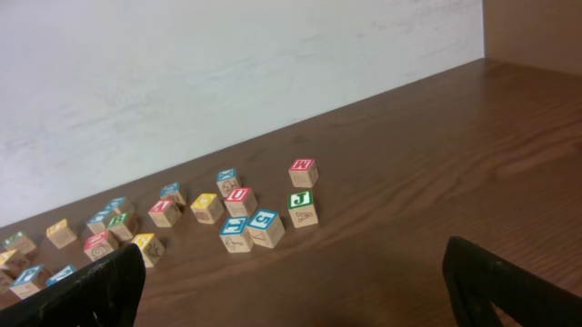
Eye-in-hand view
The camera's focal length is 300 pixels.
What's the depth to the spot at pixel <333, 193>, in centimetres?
Around 39.4 cm
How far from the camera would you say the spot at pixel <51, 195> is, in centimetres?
Around 59.6 cm
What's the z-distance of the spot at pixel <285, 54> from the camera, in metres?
Around 0.566 m
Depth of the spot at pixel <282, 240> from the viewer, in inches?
Around 13.7 in
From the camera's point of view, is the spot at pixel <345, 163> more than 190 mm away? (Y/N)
Y
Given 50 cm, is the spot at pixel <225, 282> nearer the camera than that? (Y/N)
Y
